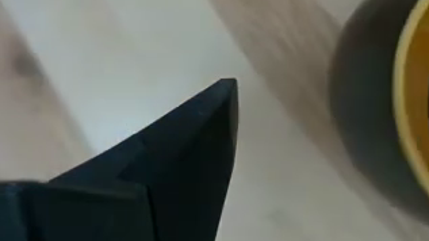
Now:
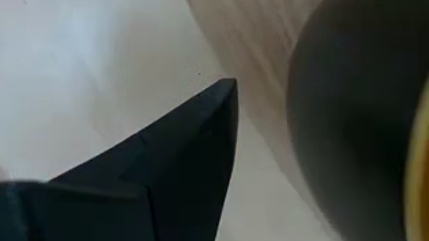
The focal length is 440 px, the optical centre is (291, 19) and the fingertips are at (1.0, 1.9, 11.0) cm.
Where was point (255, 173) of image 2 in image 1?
[316, 184]
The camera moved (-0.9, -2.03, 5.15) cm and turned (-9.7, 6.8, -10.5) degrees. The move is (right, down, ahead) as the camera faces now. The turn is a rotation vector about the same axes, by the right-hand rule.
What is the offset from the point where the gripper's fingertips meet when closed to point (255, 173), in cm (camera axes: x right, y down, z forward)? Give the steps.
In image 1: (316, 184)
Lens distortion: small
With the camera's turn undone = (316, 184) rotated by (9.7, -6.8, 10.5) degrees = (241, 101)
Parallax in y = 101 - 173 = -72 px
Pixels from centre = 101 - 19 = 82 px
Depth = (focal length * move down - pixels from centre * move ahead) / parallax = (440 * (-2.03) - 82 * 5.15) / (-72) = (-893.2 - 422.3) / (-72) = -1315.5 / (-72) = 18.3 cm
Right of the camera = (x - centre x) * depth / focal length = (255 - 291) * 18.3 / 440 = -1.5 cm
Down from the camera = (y - centre y) * depth / focal length = (173 - 19) * 18.3 / 440 = 6.4 cm
Offset = (right, down, depth) - fingertips = (-1.5, 6.4, 18.3) - (1.0, 1.9, 11.0) = (-2.5, 4.5, 7.3) cm
Is that point where the fingertips would close? no
